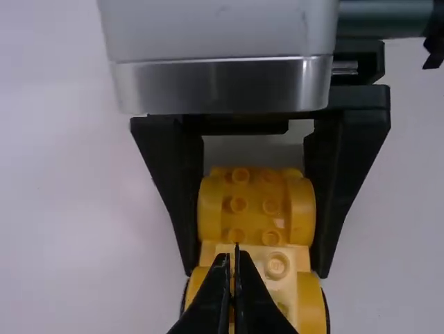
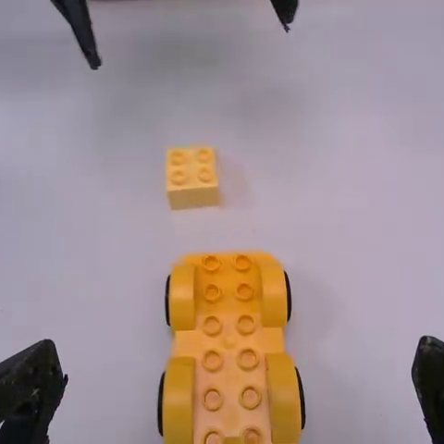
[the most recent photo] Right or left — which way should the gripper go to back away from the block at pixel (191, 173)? Right
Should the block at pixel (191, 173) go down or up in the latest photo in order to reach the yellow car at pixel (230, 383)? Down
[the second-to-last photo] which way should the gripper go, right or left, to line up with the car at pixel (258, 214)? Right
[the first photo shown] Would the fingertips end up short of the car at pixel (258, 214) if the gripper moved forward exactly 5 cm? No
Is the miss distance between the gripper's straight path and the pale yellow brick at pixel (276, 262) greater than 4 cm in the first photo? No
